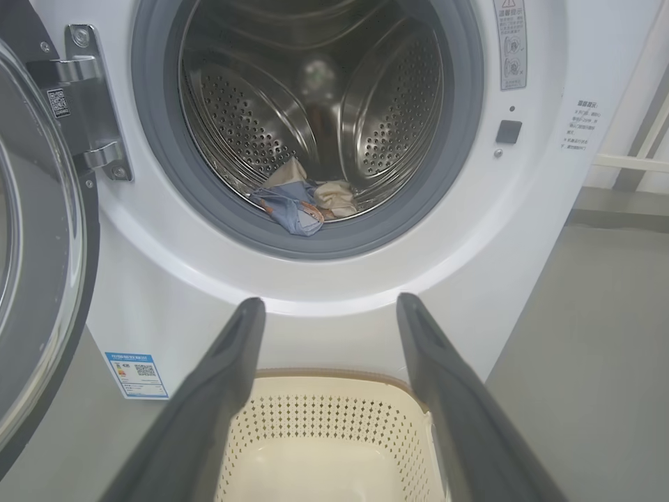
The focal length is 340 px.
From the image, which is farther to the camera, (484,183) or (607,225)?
(607,225)

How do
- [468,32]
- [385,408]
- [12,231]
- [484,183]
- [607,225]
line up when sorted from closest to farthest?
[12,231] < [468,32] < [484,183] < [385,408] < [607,225]

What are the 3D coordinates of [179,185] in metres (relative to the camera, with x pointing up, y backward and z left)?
(0.070, -0.375, 0.168)

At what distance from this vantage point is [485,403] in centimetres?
6.4

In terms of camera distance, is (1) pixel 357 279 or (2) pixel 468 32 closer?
(2) pixel 468 32

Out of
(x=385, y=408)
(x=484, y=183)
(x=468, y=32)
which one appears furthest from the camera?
(x=385, y=408)

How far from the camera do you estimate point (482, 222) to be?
39.9 centimetres

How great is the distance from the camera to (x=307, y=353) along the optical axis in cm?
48.6

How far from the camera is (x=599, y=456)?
519 millimetres

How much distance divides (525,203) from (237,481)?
1.733ft

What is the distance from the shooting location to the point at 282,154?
72.2 cm

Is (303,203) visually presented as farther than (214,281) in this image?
Yes

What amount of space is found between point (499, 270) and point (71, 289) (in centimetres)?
42.6

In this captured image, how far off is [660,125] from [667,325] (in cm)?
96.2

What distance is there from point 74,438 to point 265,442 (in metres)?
0.299

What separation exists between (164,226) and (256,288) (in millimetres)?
133

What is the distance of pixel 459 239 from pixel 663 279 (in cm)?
104.5

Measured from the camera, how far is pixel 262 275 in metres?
0.437

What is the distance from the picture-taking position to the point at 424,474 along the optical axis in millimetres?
407

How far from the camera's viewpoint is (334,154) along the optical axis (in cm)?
72.0

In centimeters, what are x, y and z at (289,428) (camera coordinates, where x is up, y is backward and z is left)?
(-27.5, -51.0, 6.9)

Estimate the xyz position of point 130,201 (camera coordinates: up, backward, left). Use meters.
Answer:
(0.054, -0.381, 0.226)

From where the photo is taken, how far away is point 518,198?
0.373m
